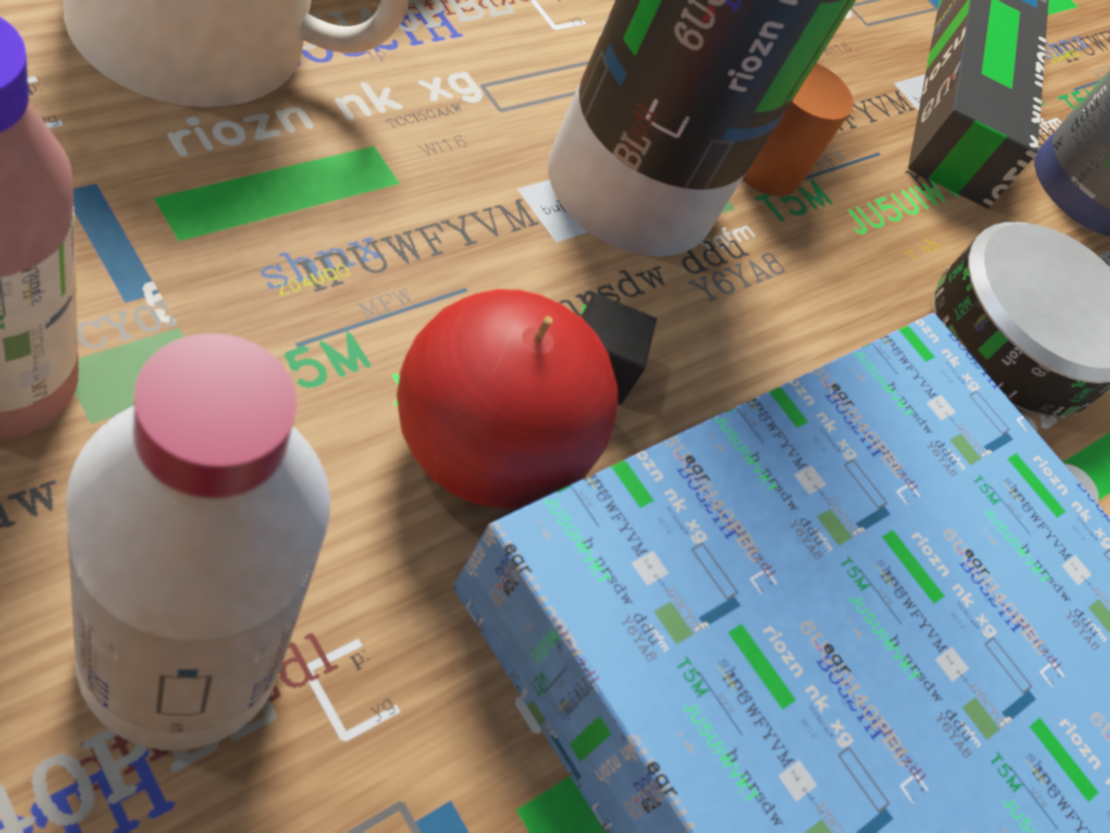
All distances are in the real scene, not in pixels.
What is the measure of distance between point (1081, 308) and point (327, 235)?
0.313m

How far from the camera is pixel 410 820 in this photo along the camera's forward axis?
0.320m

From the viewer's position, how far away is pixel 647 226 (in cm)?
45.5

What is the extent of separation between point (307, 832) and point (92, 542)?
0.388 feet

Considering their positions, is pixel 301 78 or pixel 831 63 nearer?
pixel 301 78

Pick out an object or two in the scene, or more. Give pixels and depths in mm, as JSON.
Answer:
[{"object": "bottle", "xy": [192, 543], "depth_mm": 228}, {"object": "can", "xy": [1031, 316], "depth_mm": 471}]

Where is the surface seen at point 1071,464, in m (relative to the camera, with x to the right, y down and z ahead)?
(0.217, 0.020, 0.483)

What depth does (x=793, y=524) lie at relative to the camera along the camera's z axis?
1.184ft

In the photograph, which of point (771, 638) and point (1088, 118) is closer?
point (771, 638)

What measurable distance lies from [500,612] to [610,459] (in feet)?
0.289

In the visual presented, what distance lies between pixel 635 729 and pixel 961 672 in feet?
0.367

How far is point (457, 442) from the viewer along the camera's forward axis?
0.338 metres

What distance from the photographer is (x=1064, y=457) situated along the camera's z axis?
1.586ft

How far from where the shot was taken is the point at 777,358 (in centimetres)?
46.1

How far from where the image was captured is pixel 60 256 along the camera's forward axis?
0.297m

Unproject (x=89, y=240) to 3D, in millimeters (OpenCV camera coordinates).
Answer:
(-158, -60, 389)

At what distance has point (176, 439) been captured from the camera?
0.695 ft

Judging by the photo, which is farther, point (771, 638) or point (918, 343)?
point (918, 343)
